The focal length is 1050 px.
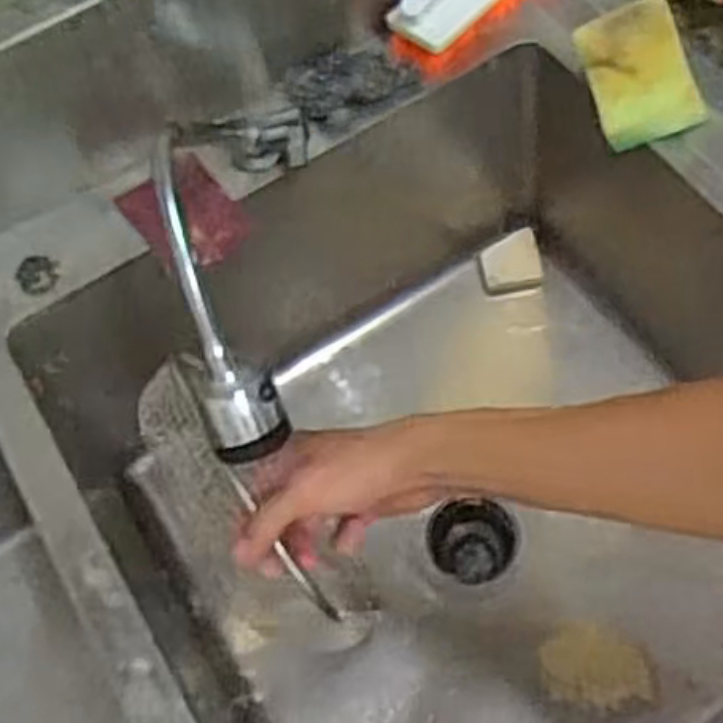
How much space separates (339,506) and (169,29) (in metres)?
0.40

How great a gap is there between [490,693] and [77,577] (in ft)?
1.34

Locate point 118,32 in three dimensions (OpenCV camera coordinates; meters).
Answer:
(-0.182, -0.248, 0.771)

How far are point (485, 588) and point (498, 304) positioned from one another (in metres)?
0.29

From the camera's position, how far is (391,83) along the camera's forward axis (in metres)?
0.87

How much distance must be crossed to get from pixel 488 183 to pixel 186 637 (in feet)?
1.70

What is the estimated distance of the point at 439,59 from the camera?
0.86 meters

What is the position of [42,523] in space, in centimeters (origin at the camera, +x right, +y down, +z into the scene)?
(-21.2, 10.4, 73.2)

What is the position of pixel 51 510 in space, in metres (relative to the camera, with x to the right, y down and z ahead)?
(-0.207, 0.097, 0.737)

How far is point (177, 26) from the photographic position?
0.79m

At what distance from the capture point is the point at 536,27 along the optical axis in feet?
2.93

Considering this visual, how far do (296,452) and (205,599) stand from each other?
0.40 meters

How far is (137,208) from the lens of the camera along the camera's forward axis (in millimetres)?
842

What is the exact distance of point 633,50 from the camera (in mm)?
799

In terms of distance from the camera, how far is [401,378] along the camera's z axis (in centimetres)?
109.3

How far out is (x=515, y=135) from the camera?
3.313 ft

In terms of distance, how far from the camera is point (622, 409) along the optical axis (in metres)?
0.55
